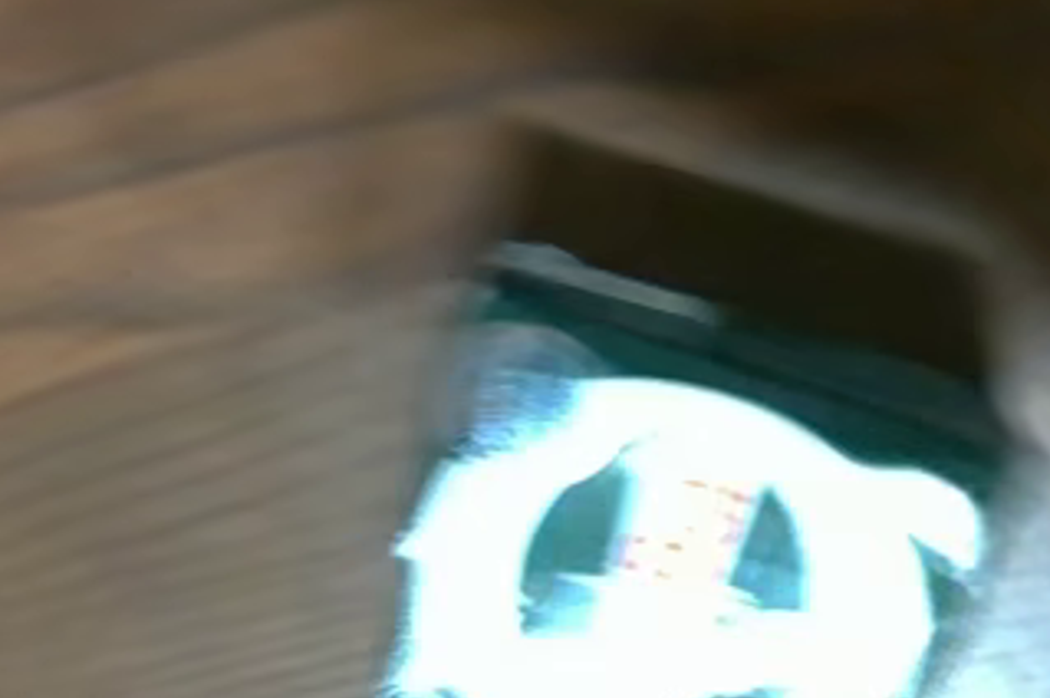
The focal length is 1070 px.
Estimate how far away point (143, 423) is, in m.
0.160
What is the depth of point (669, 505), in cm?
11.9
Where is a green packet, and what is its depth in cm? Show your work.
Location: (689, 551)
Endpoints: (421, 487), (940, 660)
Apparent size = √((940 - 421)² + (660 - 487)²) = 547 px
True size ≈ 6.2 cm
Distance = focal length · true size / apparent size = 1070 · 6.2 / 547 = 12.1 cm
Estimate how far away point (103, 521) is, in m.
0.168
